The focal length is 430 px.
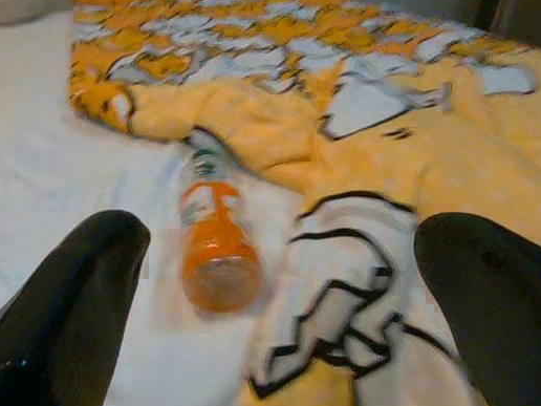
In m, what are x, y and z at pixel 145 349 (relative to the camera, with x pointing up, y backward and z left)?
(-0.093, -0.271, 0.080)

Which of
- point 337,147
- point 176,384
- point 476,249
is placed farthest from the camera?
point 337,147

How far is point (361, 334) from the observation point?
0.879ft

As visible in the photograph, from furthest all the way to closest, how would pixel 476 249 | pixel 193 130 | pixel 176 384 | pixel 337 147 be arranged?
1. pixel 193 130
2. pixel 337 147
3. pixel 176 384
4. pixel 476 249

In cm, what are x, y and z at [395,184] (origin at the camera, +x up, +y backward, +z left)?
(1.4, -31.5, -9.0)

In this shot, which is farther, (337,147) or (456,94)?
(456,94)

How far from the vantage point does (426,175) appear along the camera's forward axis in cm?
31.8

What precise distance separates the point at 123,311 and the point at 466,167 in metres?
0.30

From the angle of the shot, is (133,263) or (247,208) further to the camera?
(247,208)

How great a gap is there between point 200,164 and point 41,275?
1.130 feet

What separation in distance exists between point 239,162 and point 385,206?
15.6cm

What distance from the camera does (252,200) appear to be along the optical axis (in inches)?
14.66

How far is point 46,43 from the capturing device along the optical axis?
83.6 centimetres

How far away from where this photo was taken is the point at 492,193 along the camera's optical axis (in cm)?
30.8

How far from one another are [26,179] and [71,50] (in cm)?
44.5

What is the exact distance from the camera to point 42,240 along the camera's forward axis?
0.34 metres

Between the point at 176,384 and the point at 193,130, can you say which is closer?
the point at 176,384

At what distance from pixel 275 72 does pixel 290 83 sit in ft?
0.40

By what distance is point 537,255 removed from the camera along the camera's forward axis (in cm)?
7.7

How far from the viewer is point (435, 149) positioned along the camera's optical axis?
33.9 centimetres

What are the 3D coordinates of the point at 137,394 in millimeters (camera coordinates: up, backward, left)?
(-115, -255, 80)

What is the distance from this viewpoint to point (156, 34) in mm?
844
